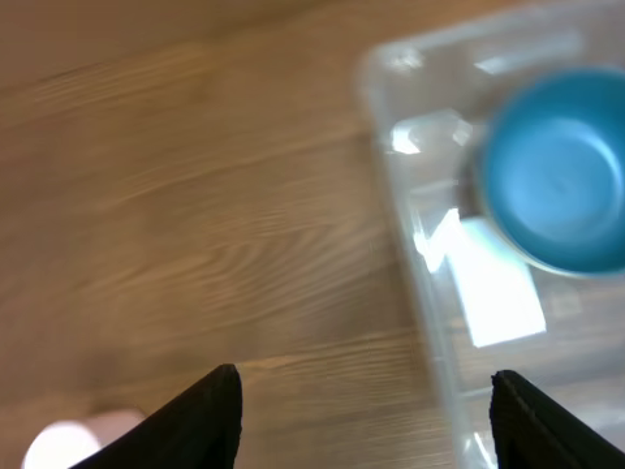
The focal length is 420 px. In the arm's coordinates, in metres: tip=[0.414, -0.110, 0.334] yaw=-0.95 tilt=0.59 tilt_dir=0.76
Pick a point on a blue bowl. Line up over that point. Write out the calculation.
Blue bowl: pixel (590, 171)
Going straight down, the gripper lands at: (399, 311)
Error right in the image ≈ 0.183 m
Error up in the image ≈ 0.135 m
Image right, in the arm's axes = (cos(yaw), sin(yaw)) = (cos(-0.95), sin(-0.95)) = (0.582, -0.813)
Image up, in the arm's axes = (-sin(yaw), cos(yaw)) = (0.813, 0.582)
Move = error right · image right + error up · image up = 0.183 · (0.582, -0.813) + 0.135 · (0.813, 0.582) = (0.216, -0.070) m
New position = tip + move = (0.414, -0.110) + (0.216, -0.070) = (0.630, -0.180) m
Length of the move = √(0.216² + (-0.070)²) = 0.227 m
Lined up before the move (within 0.02 m)? 0.227 ≥ 0.02, so no
